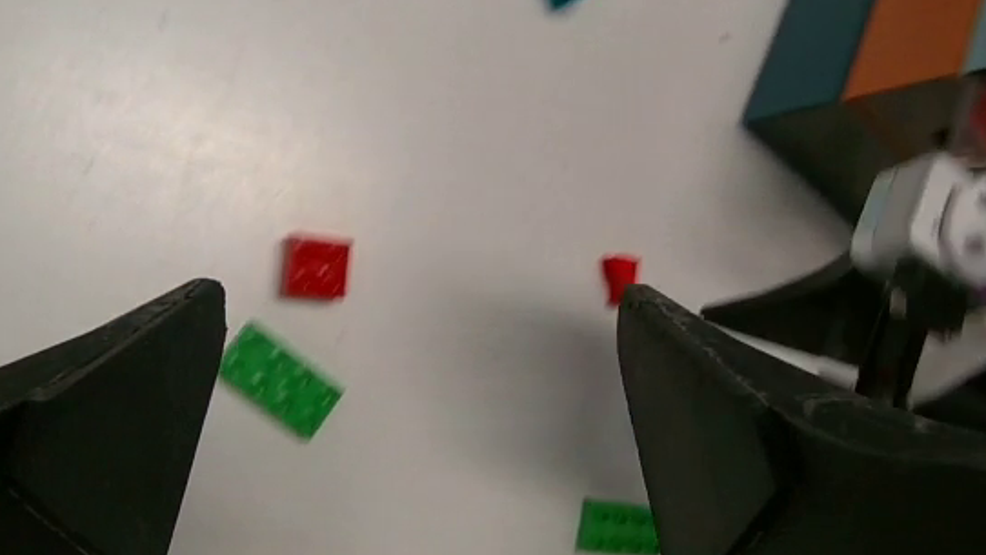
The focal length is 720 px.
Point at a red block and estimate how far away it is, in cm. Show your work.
Pixel: (317, 261)
Edge pixels: (284, 265), (347, 272)
Apparent size = sqrt((347 - 284)^2 + (272 - 265)^2) = 63 px
Actual size: about 3.3 cm
Distance = focal length * actual size / apparent size = 720 * 3.3 / 63 = 37.7 cm
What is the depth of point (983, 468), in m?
0.047
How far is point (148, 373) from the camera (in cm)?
11.4
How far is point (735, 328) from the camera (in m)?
0.370
